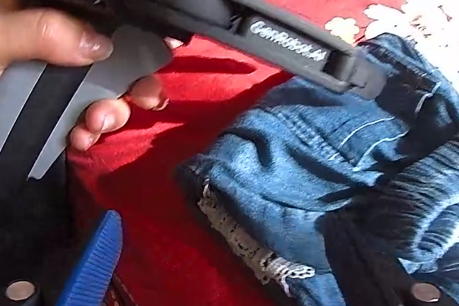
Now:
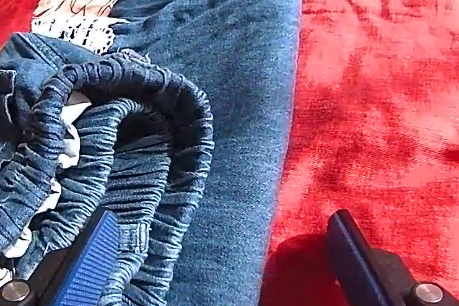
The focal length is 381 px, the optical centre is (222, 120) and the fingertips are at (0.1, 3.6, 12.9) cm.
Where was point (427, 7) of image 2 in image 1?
out of view
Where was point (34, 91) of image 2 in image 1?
out of view
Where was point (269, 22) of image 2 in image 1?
out of view
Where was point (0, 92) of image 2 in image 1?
[403, 80]
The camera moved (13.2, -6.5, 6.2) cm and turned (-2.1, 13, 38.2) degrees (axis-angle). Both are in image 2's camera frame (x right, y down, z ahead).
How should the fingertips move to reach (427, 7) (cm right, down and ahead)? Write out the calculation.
Same point in image 1: out of view, so can't triangulate
Depth ≈ 17.0 cm
Right of the camera ≈ 10.6 cm
Down from the camera ≈ -5.8 cm
From the fingertips = (right, down, depth) − fingertips = (10.6, -5.8, 17.0) − (0.1, 3.6, 12.9) = (10.5, -9.4, 4.1) cm
Between the fingers? no
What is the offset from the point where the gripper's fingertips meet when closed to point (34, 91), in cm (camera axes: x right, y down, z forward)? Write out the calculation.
Same point in image 1: out of view, so can't triangulate
Depth ≈ 13.9 cm
Right of the camera ≈ -7.5 cm
Down from the camera ≈ -1.2 cm
From the fingertips = (right, down, depth) − fingertips = (-7.5, -1.2, 13.9) − (0.1, 3.6, 12.9) = (-7.6, -4.8, 1.0) cm
Between the fingers? no
